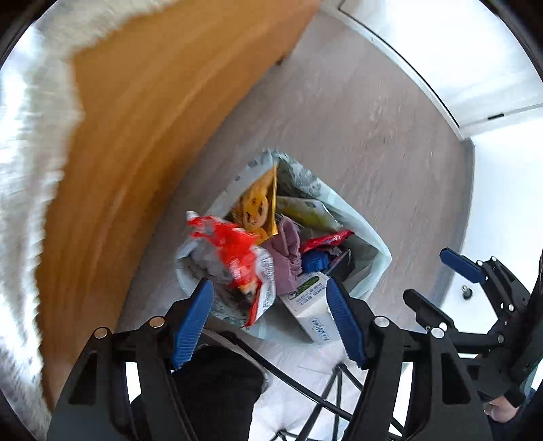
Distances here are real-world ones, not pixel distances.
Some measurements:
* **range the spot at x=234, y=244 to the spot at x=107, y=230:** 12 centimeters
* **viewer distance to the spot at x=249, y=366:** 32 centimeters
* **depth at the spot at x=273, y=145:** 45 centimeters
